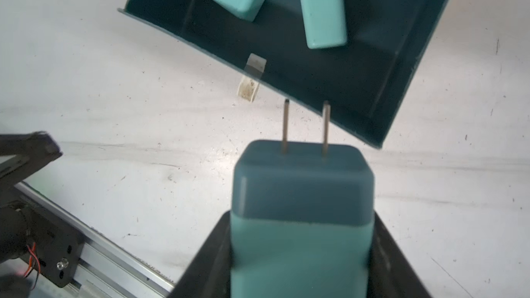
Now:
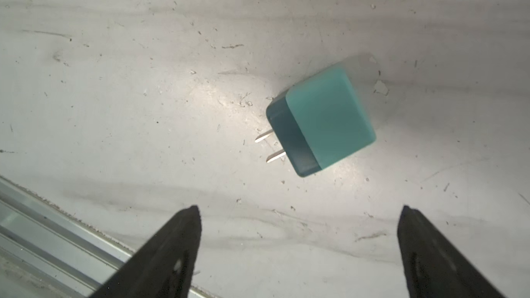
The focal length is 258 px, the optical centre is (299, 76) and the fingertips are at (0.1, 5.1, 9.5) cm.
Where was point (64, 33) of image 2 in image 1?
[175, 165]
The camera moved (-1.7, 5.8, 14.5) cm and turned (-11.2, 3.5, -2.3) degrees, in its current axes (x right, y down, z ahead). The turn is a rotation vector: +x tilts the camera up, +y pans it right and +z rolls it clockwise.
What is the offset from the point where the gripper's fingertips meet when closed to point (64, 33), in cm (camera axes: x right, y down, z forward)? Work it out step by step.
Match in image 1: (175, 165)
Lens distortion: small
Corrected for the turn = (175, 165) rotated by (11.2, -3.5, 2.3) degrees = (159, 108)
Disparity in x = 159 - 64 = 95 px
Pixels from centre = 159 - 299 = -140 px
Depth = (focal length * move right - pixels from centre * move ahead) / disparity = (258 * (-1.7) - (-140) * 14.5) / 95 = (-438.6 - (-2030)) / 95 = 1591.4 / 95 = 16.8 cm
Right of the camera ≈ -15.4 cm
Down from the camera ≈ -2.6 cm
From the fingertips = (right, down, depth) - fingertips = (-15.4, -2.6, 16.8) - (0.1, 5.1, 9.5) = (-15.5, -7.7, 7.3) cm
Between the fingers? no
